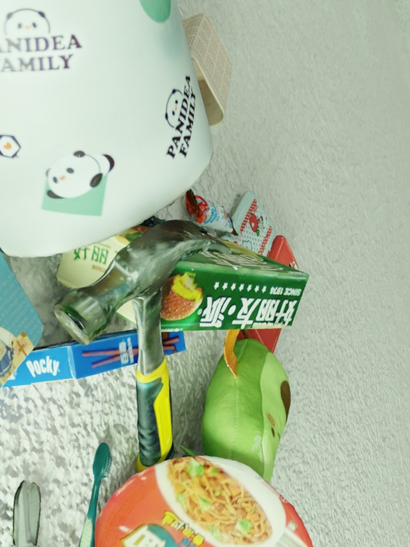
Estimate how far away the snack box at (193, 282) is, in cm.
64.9
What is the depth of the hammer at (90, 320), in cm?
53.2
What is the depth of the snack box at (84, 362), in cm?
55.7
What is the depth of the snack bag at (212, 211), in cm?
84.4
